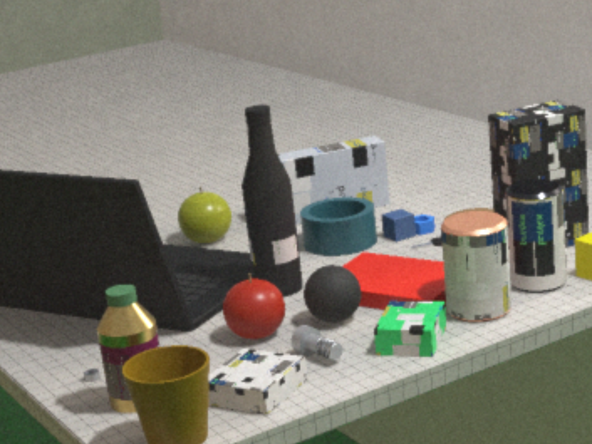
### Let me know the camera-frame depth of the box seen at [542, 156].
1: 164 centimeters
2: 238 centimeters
1

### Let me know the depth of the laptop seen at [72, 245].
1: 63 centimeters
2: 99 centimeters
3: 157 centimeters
3

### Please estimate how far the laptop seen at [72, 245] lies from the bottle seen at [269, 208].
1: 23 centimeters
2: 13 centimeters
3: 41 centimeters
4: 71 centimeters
1

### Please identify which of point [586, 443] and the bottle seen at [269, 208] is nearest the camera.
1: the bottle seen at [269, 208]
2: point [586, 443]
1

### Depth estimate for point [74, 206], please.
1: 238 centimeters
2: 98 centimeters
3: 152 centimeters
3

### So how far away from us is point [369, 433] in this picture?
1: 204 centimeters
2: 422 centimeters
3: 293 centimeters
3

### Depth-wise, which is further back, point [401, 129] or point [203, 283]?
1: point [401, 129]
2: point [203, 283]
1

